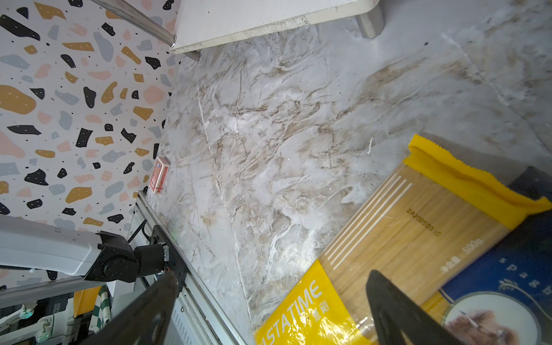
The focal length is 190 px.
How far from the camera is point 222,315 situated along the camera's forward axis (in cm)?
33.1

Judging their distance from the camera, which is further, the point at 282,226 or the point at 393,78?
the point at 282,226

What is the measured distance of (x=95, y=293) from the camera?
2.568ft

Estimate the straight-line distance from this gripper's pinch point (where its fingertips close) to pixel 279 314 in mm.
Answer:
182

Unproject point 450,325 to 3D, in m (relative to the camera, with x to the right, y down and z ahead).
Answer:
(0.131, 0.106, 0.142)

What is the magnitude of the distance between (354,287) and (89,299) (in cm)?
108.5

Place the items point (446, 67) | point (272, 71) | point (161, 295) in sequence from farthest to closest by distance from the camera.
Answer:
point (272, 71)
point (446, 67)
point (161, 295)

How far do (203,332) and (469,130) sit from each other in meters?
0.465

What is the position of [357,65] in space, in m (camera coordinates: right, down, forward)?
(0.106, -0.121, 0.240)

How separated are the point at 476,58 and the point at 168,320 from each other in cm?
28.9

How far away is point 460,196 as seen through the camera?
146 millimetres

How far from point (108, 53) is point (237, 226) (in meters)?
0.599

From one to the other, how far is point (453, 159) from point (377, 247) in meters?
0.093

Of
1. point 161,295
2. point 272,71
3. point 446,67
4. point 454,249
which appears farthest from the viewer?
point 272,71

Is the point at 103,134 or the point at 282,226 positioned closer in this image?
the point at 282,226

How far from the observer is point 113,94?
22.51 inches

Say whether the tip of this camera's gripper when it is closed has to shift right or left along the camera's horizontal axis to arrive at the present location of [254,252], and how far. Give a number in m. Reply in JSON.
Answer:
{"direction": "left", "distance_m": 0.026}

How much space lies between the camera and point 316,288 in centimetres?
21.0

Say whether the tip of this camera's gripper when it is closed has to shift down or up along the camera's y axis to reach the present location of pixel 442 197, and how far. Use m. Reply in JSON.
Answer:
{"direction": "up", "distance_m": 0.030}

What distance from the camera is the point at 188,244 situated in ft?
1.411

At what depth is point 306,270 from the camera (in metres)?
0.247

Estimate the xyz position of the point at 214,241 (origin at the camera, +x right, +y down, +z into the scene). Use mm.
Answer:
(-110, 127, 372)

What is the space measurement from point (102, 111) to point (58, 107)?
87mm

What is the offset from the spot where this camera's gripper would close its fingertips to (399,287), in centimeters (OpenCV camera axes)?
(10.6, 4.0, 6.5)

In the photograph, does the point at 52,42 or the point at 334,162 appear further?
the point at 52,42

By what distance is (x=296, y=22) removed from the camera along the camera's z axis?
23.7cm

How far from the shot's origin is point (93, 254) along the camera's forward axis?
0.345m
